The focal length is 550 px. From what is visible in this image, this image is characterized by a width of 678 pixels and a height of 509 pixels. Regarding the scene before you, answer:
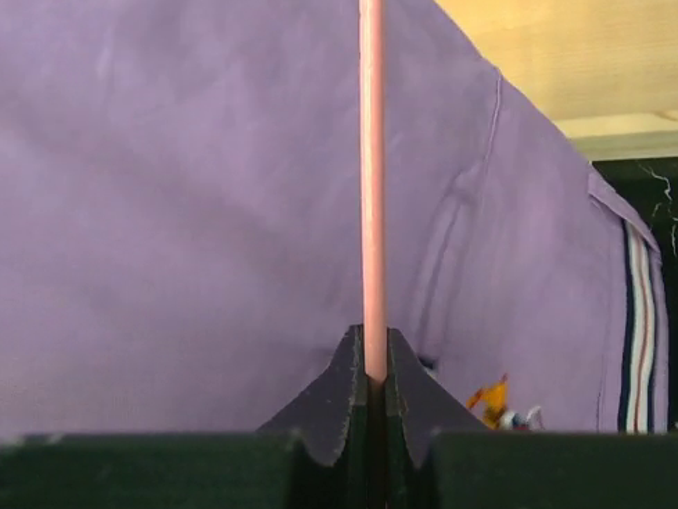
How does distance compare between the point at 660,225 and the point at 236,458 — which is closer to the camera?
the point at 236,458

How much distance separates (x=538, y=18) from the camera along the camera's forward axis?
50.2cm

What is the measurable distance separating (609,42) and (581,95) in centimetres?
5.2

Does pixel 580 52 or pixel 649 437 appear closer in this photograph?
pixel 649 437

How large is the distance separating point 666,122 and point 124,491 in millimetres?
443

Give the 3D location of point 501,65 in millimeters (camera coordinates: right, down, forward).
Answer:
(155, -180, 512)

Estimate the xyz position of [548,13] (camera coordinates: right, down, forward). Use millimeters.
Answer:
(196, -226, 497)

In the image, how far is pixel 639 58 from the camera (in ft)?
1.46

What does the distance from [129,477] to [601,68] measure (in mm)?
522

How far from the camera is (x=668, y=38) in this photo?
435 millimetres

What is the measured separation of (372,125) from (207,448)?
0.213ft

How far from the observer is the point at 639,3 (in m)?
0.45

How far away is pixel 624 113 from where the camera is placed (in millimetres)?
442

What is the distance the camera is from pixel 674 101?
423mm

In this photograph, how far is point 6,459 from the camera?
0.114 ft

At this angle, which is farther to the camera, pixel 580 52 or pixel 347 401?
pixel 580 52

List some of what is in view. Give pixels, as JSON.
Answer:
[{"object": "purple trousers", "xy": [143, 208]}]

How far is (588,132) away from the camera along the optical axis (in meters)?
0.41
